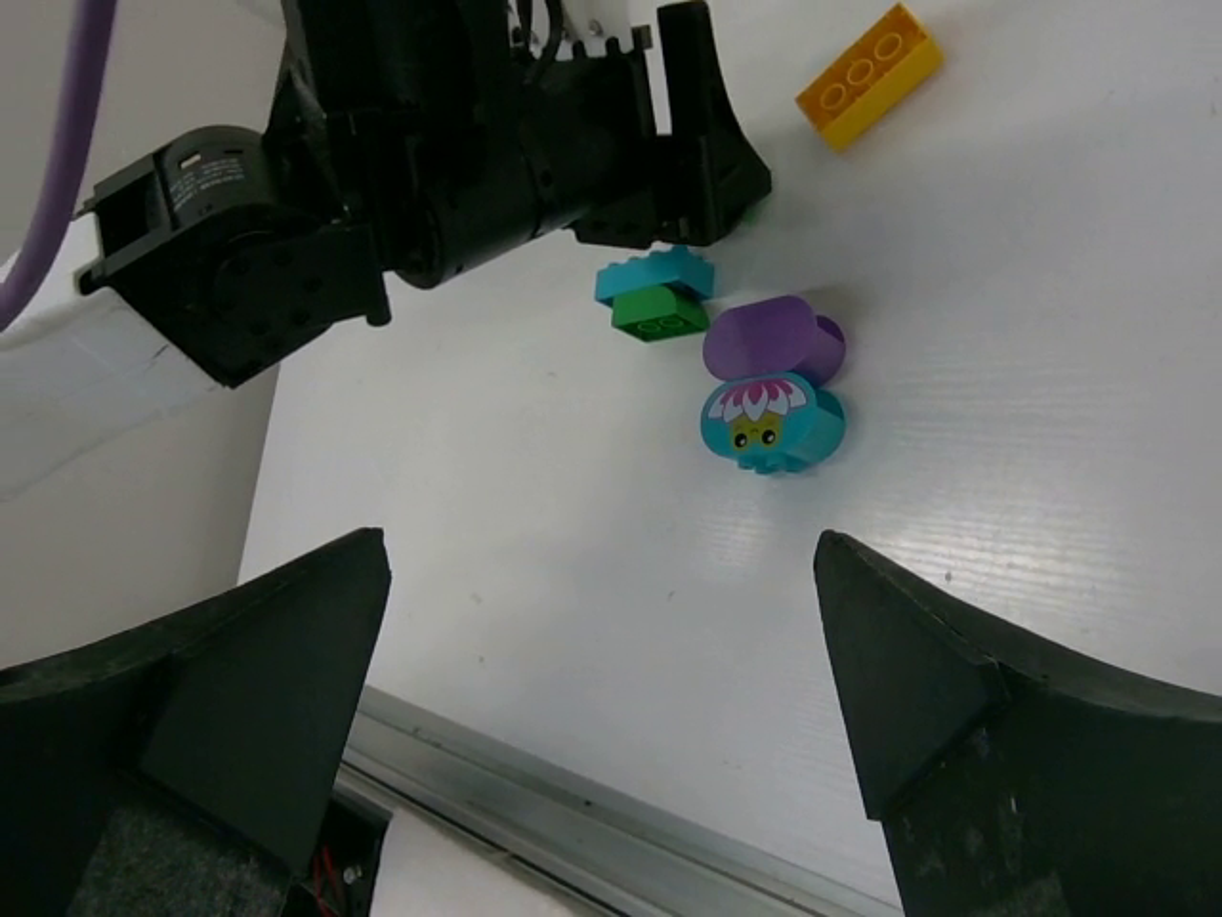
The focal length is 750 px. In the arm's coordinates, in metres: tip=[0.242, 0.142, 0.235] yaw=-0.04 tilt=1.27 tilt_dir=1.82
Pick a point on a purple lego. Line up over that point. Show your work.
Purple lego: pixel (774, 335)
Spot straight below the gripper: (973, 616)
Gap right in the picture ≈ -0.064 m
Gap up in the picture ≈ 0.133 m
Picture right, in the arm's axes = (cos(yaw), sin(yaw)) = (cos(-0.04), sin(-0.04)) = (0.999, -0.040)
Picture up, in the arm's axes = (-sin(yaw), cos(yaw)) = (0.040, 0.999)
Move = gap right · picture right + gap up · picture up = -0.064 · (0.999, -0.040) + 0.133 · (0.040, 0.999) = (-0.059, 0.135) m
Target = tip + move = (0.242, 0.142) + (-0.059, 0.135) = (0.183, 0.277) m
Distance to move = √((-0.059)² + 0.135²) = 0.147 m
Already lined up (within 0.02 m)? 0.147 ≥ 0.02, so no
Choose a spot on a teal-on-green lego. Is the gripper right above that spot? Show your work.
Teal-on-green lego: pixel (676, 268)
Spot straight below the gripper: (973, 616)
Gap right in the picture ≈ -0.120 m
Gap up in the picture ≈ 0.188 m
Picture right, in the arm's axes = (cos(yaw), sin(yaw)) = (cos(-0.04), sin(-0.04)) = (0.999, -0.040)
Picture up, in the arm's axes = (-sin(yaw), cos(yaw)) = (0.040, 0.999)
Move = gap right · picture right + gap up · picture up = -0.120 · (0.999, -0.040) + 0.188 · (0.040, 0.999) = (-0.112, 0.193) m
Target = tip + move = (0.242, 0.142) + (-0.112, 0.193) = (0.130, 0.335) m
Distance to move = √((-0.112)² + 0.193²) = 0.223 m
Lined up (within 0.02 m)? 0.223 ≥ 0.02, so no
